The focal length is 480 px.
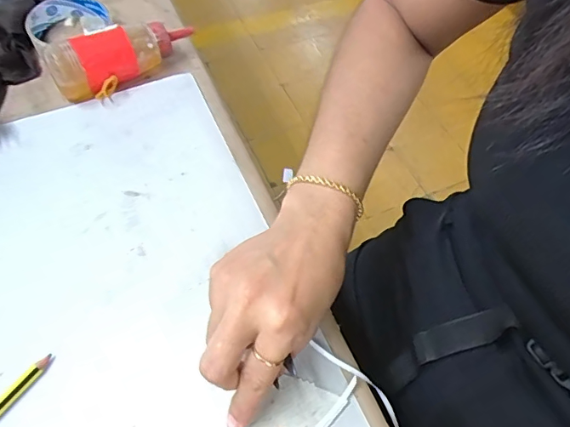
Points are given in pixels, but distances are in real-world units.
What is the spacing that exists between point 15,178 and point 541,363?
1.414 feet

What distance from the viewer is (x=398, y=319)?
1.294 ft

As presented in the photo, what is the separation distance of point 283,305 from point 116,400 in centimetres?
13.4

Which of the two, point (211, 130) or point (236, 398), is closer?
point (236, 398)

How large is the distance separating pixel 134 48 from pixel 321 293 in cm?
31.3

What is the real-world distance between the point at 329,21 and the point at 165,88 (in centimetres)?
143.8

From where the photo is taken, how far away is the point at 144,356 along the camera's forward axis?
329mm

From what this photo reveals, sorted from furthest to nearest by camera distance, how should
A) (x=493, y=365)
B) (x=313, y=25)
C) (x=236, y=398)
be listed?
(x=313, y=25), (x=493, y=365), (x=236, y=398)

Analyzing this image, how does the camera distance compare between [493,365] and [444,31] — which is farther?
[444,31]

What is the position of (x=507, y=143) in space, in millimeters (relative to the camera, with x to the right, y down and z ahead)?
(100, -32, 215)

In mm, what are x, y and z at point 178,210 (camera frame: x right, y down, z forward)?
(-88, -2, 402)

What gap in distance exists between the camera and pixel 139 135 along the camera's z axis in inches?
17.53

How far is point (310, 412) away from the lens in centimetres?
30.9

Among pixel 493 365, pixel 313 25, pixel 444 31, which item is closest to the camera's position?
pixel 493 365

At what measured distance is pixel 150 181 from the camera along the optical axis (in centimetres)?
41.6

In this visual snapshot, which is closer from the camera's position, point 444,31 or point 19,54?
point 444,31

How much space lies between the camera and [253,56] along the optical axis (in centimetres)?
165.7

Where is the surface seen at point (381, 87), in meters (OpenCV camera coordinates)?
(0.072, -0.094, 0.358)

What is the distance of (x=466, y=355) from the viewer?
33.2cm

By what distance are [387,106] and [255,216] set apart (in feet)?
0.45

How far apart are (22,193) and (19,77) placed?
0.467 feet

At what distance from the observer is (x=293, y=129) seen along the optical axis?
1513 mm

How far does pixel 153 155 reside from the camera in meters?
0.43
